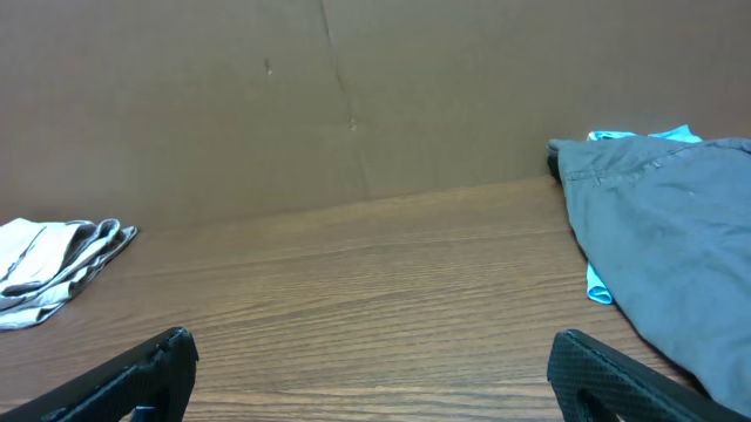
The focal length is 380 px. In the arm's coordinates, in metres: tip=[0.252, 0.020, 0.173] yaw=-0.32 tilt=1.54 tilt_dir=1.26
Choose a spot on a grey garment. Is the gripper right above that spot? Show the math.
Grey garment: pixel (658, 191)
Where the gripper would land: below the image
Gap right in the image ≈ 0.278 m
Gap up in the image ≈ 0.301 m
Image right, in the arm's axes = (cos(yaw), sin(yaw)) = (cos(-0.32), sin(-0.32)) = (0.949, -0.315)
Image up, in the arm's axes = (-sin(yaw), cos(yaw)) = (0.315, 0.949)
Move = gap right × image right + gap up × image up = 0.278 × (0.949, -0.315) + 0.301 × (0.315, 0.949) = (0.359, 0.198) m
Goal = tip + move = (0.252, 0.020) + (0.359, 0.198) = (0.611, 0.218) m
Length of the move = √(0.359² + 0.198²) = 0.410 m
Lined up (within 0.02 m)? 0.410 ≥ 0.02, so no
